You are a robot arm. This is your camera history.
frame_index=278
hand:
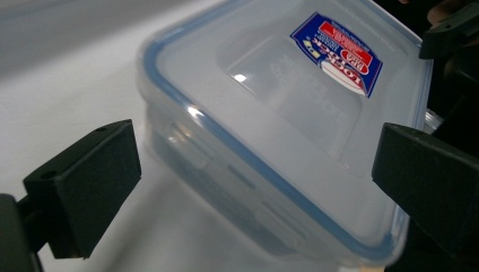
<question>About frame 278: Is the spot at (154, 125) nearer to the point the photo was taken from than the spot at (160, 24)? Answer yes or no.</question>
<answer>Yes.</answer>
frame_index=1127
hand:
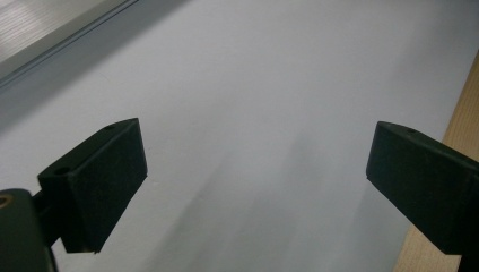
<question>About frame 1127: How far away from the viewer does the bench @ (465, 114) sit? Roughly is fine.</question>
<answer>Roughly 0.16 m.</answer>
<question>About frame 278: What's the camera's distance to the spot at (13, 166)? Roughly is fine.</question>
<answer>Roughly 0.12 m.</answer>
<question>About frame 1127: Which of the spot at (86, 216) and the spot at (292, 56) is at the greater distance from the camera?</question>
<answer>The spot at (292, 56).</answer>
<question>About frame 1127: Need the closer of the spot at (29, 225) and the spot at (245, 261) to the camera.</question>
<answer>The spot at (29, 225).</answer>
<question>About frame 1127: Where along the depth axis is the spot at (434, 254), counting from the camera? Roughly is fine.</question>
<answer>Roughly 0.12 m.</answer>
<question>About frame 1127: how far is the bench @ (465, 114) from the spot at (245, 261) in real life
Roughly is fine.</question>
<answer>Roughly 0.17 m.</answer>
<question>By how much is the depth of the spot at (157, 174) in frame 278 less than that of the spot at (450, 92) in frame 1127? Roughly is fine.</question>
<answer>0.03 m.</answer>
